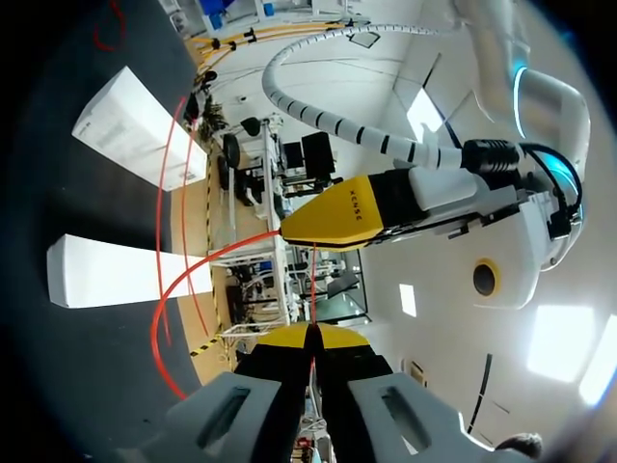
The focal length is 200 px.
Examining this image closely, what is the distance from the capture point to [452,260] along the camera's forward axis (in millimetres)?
2034

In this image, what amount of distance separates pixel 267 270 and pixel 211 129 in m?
2.192

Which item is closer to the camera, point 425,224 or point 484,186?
point 484,186

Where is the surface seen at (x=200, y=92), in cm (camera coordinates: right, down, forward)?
(-113.3, -143.3, 141.0)

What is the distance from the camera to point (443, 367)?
6.563ft

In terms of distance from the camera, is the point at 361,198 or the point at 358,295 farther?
the point at 358,295

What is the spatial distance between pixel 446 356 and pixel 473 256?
1.501 m

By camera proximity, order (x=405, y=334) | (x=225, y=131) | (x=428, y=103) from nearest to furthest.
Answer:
(x=428, y=103) → (x=225, y=131) → (x=405, y=334)

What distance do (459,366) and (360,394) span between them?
2.921 meters

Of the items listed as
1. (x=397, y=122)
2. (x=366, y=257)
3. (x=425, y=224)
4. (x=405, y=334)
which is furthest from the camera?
(x=366, y=257)

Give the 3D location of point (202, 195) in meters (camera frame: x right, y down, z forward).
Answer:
(-1.169, -0.429, 1.893)

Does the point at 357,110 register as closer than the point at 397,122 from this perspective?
No

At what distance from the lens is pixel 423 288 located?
2.769m

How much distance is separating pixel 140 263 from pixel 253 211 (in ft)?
12.401

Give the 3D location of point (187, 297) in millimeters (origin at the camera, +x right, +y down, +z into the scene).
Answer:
(-1018, 496, 1361)

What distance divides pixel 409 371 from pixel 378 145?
4.495 metres

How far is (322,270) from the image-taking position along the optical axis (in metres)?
3.004

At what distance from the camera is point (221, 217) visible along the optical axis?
7.558 ft

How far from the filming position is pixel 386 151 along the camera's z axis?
0.223 ft

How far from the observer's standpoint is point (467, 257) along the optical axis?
1.754m

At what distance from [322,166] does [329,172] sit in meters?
0.116

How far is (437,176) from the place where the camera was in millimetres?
74

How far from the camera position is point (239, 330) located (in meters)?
2.078
